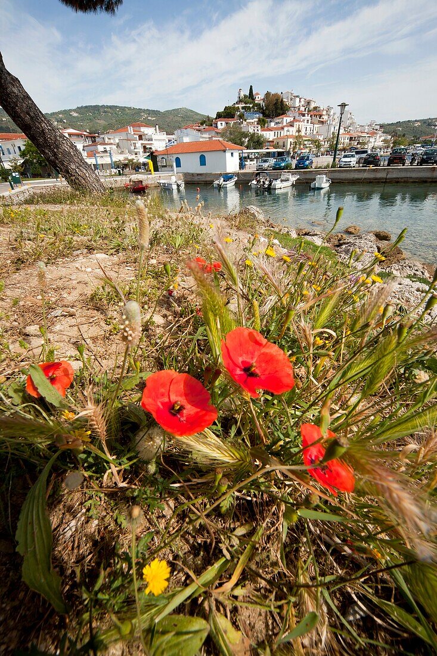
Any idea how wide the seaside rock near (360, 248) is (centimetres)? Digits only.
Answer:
55.0
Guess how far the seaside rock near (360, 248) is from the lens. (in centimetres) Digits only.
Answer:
443.0
